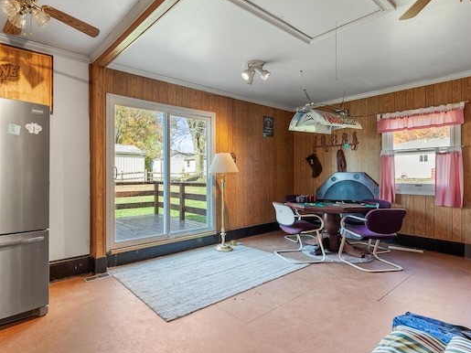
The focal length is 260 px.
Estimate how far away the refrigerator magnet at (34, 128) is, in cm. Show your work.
Opposite edges: (24, 127), (42, 129)
Actual span ≈ 15.8 cm
Span in the image = sqrt((42 - 24)^2 + (129 - 127)^2) = 18 px
Depth = focal length * actual span / span in the image = 260 * 15.8 / 18 = 228.2 cm
